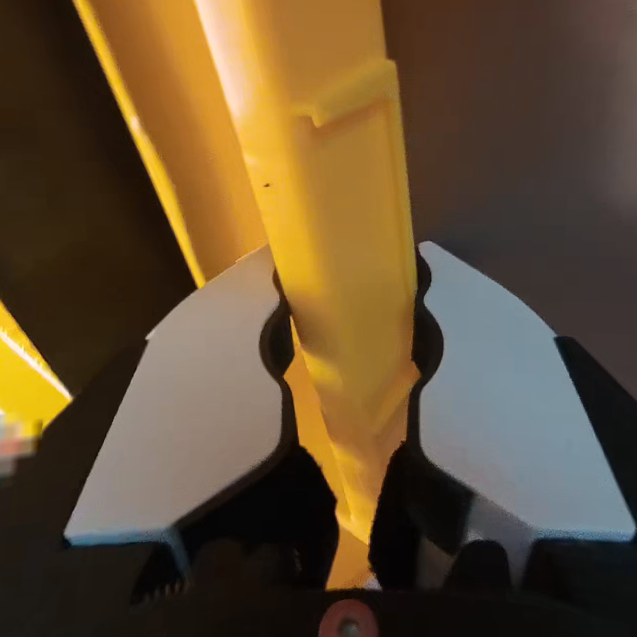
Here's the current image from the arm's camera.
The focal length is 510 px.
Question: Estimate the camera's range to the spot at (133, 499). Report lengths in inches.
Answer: 2.7 in

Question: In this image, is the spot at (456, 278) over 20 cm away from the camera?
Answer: no

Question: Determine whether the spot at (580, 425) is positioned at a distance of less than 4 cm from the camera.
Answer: no

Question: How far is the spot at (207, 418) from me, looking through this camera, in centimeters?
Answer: 8.0 cm

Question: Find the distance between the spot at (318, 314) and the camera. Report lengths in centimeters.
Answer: 10.0 cm

